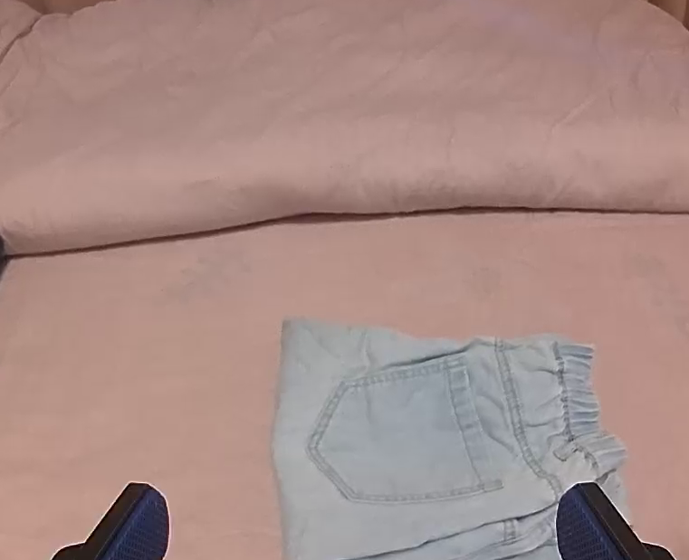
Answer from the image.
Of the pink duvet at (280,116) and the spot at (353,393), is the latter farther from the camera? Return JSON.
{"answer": false}
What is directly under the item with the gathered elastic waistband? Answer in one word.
Fabric
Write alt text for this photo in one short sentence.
A light blue denim garment with an elastic waistband lies on pink fabric.
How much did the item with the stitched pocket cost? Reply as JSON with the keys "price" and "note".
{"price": null, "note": "I can't tell the price from the photo."}
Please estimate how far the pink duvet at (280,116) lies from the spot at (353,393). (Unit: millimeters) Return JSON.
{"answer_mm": 354}
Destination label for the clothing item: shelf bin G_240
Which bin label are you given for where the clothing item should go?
Shelf bin G_240
